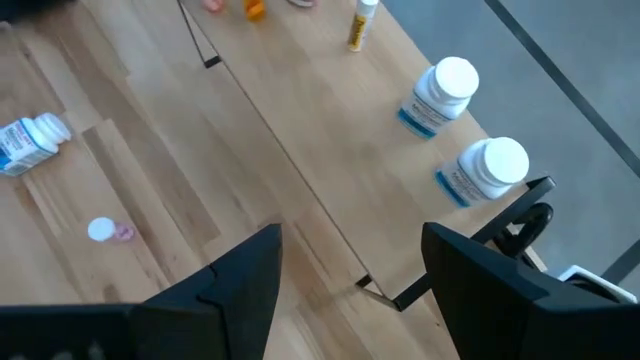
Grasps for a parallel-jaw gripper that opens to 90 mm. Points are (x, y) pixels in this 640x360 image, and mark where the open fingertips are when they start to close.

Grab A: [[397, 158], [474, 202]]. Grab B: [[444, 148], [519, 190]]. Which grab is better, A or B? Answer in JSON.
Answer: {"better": "B", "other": "slips"}

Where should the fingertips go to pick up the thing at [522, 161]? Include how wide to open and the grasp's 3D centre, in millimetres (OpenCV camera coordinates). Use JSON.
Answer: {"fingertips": [[465, 212], [499, 132]], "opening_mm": 84, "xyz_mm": [138, -8, 283]}

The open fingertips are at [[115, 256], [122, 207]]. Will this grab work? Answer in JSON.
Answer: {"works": true}

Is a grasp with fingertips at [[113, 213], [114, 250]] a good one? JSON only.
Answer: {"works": true}

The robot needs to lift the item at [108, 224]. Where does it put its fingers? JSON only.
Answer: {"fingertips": [[107, 250], [119, 212]]}

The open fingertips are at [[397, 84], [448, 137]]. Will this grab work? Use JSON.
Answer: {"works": false, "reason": "slips"}

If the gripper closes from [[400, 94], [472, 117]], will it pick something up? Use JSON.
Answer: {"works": true}

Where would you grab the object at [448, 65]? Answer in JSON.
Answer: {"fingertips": [[409, 68], [468, 125]]}

